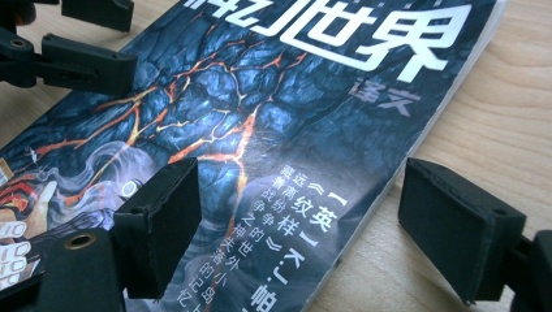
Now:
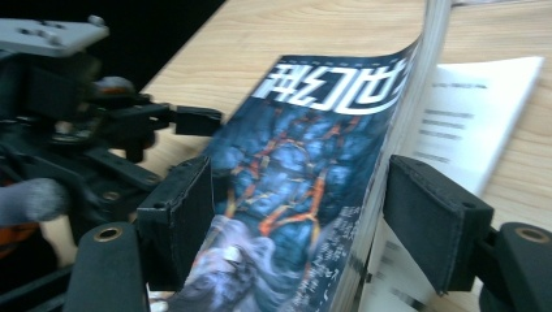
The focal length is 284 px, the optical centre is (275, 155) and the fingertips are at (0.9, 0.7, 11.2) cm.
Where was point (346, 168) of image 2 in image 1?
[287, 113]
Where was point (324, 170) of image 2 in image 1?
[257, 107]
